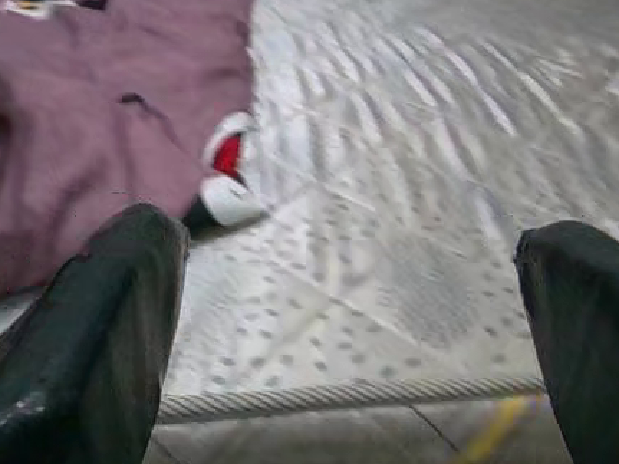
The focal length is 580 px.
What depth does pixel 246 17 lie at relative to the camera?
75.6cm

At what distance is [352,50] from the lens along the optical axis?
74.2 centimetres

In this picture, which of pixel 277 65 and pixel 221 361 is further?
pixel 277 65

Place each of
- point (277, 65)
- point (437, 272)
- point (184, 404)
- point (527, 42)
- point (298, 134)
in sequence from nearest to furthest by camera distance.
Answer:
point (184, 404) < point (437, 272) < point (298, 134) < point (277, 65) < point (527, 42)

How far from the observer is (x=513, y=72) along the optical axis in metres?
0.733

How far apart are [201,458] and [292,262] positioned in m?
0.144

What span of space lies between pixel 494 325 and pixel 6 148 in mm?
311

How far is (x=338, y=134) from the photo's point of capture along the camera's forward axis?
1.828ft

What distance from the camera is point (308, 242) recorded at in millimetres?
420

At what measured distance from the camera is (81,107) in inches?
15.88

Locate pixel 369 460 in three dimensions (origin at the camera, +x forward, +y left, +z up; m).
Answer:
(0.318, -0.032, -0.122)

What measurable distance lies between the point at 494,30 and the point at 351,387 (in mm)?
709

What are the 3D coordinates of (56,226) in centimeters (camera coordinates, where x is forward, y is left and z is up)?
(34.4, 14.9, 0.3)

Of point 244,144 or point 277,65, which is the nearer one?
point 244,144

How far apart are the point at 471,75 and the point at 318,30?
8.64 inches

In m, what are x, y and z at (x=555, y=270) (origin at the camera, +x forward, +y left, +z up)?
(0.089, -0.037, -0.006)

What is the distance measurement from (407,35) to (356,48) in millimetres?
103

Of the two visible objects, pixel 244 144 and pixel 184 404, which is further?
pixel 244 144

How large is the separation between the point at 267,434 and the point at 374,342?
0.276 feet

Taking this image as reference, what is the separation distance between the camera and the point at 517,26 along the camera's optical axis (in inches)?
35.16

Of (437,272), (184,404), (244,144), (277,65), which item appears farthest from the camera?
(277,65)

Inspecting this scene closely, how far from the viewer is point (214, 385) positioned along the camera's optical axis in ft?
1.029

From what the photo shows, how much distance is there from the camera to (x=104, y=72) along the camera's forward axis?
55.3cm
